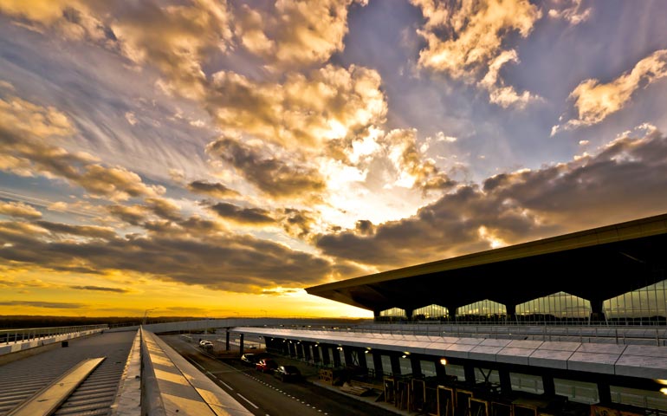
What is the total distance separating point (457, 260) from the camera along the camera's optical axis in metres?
50.0

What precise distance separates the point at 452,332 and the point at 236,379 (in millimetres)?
27530

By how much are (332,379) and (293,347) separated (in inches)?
1081

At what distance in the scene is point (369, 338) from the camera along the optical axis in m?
35.8

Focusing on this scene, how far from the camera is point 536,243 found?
39875mm

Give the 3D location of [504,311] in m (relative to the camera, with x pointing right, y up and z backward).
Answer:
(27.24, -16.48, -61.19)

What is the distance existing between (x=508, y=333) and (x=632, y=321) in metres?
26.1

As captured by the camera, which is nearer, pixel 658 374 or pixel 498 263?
pixel 658 374

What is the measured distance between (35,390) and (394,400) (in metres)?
25.7

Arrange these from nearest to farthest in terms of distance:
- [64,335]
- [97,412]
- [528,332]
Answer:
[97,412]
[528,332]
[64,335]

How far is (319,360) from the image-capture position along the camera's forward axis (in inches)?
2247

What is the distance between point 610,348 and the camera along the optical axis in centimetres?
1884

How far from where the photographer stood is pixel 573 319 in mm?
49844

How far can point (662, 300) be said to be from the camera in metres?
39.3

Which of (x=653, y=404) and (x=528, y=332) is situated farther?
(x=528, y=332)

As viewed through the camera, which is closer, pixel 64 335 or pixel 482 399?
pixel 482 399

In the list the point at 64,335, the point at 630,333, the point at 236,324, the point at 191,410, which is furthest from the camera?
the point at 236,324

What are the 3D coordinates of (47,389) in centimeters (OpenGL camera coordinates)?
(-680, -431, -912)

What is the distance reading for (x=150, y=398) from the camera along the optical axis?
4.52 m

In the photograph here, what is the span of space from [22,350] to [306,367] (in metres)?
35.6

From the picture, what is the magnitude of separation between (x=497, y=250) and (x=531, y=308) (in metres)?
18.5

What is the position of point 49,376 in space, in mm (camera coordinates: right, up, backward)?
(-11344, -6737, -15367)

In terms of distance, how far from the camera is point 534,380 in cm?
2788
